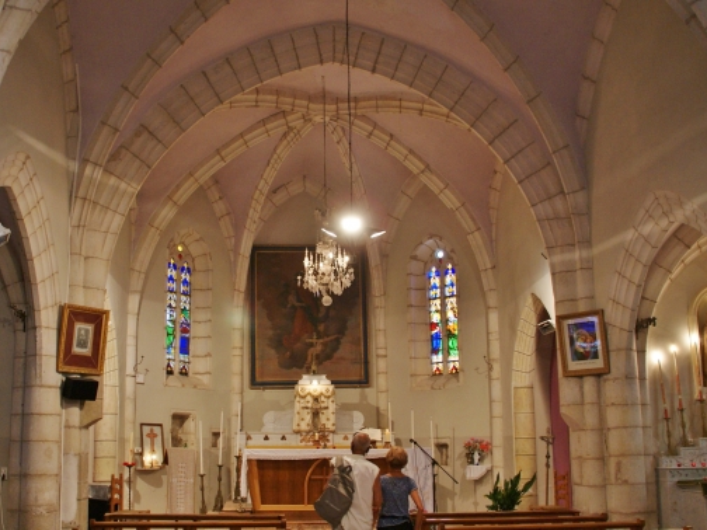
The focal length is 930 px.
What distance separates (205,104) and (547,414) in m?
6.63

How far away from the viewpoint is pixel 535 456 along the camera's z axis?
1355 cm

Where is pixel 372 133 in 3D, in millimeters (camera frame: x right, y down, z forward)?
(291, -2041, 14479)

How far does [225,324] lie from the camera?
16.1 meters

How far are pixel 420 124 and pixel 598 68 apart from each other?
420 centimetres

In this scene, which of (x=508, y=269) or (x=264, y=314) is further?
(x=264, y=314)

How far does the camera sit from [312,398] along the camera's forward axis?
14.7 m

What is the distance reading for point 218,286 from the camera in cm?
1608

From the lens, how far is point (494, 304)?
14.6 metres

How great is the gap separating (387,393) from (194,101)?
688cm

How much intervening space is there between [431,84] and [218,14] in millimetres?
2784

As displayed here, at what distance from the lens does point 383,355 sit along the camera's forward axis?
16178 mm

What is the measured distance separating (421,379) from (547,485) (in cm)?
365

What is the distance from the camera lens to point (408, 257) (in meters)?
16.3

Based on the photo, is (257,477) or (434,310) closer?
(257,477)

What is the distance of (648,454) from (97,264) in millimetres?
6326

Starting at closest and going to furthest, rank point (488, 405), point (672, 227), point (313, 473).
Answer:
point (672, 227), point (313, 473), point (488, 405)

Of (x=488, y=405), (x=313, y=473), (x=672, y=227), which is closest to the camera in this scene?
(x=672, y=227)

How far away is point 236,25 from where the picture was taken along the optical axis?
10.8 m

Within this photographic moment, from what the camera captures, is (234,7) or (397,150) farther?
(397,150)

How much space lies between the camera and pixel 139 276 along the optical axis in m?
14.0

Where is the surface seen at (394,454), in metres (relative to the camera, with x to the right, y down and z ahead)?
(0.27, 1.26, 6.18)

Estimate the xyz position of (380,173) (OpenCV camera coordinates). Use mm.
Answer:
(462, -1567, 15884)
